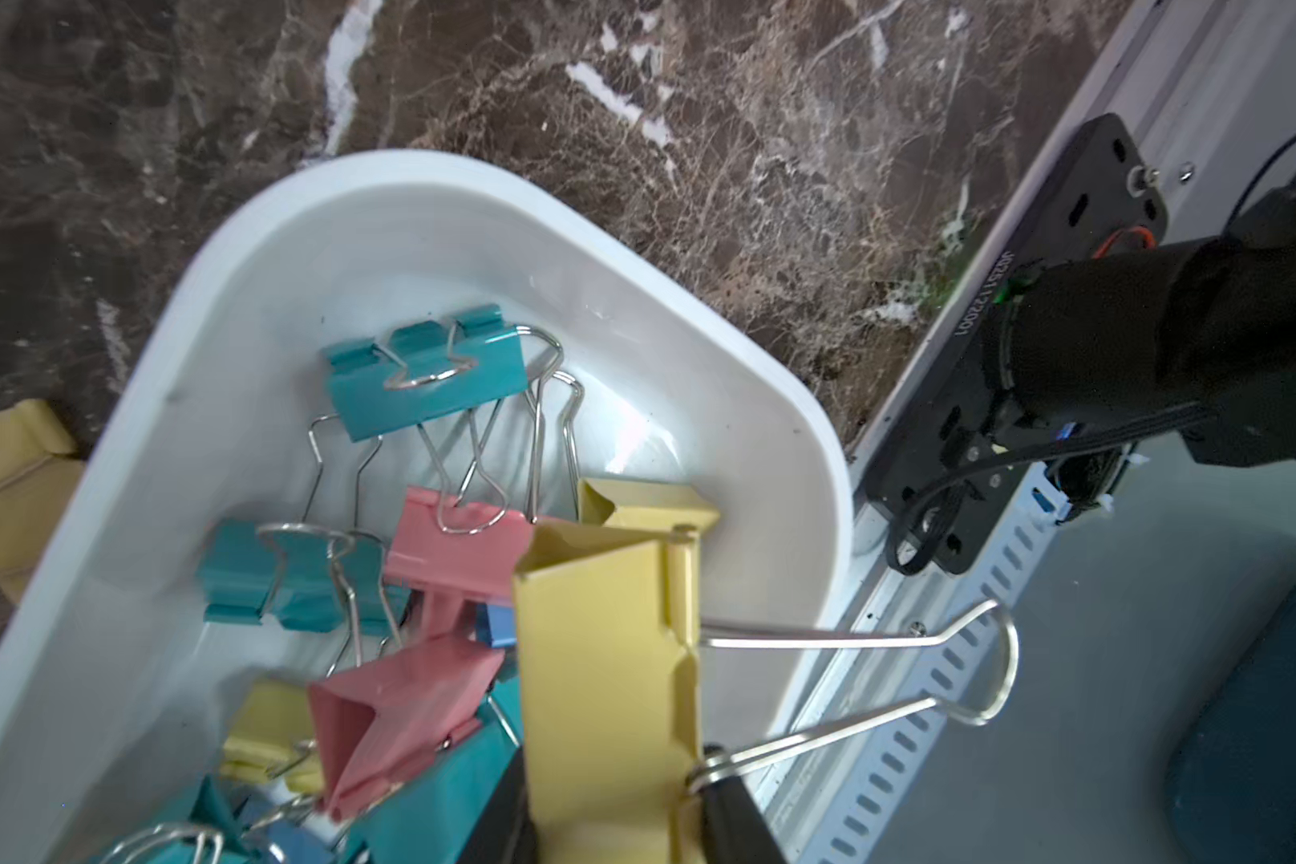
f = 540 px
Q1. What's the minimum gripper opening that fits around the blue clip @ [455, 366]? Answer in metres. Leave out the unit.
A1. 0.026

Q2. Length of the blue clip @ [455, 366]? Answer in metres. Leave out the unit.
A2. 0.049

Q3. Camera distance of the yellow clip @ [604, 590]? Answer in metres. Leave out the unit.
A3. 0.073

